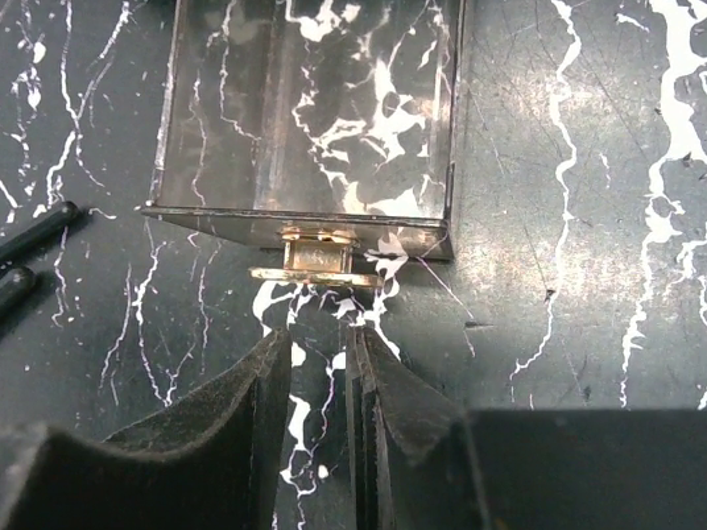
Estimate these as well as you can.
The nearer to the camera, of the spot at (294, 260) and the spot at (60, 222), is the spot at (294, 260).
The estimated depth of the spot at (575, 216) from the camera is 17.6 cm.
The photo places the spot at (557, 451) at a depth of 3.5 cm.
